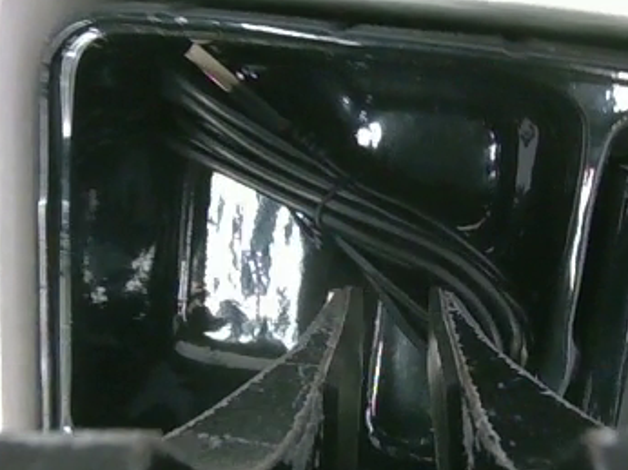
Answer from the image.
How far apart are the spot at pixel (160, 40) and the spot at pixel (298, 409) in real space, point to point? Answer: 87mm.
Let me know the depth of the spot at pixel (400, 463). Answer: 185mm.
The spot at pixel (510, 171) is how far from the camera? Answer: 164mm.
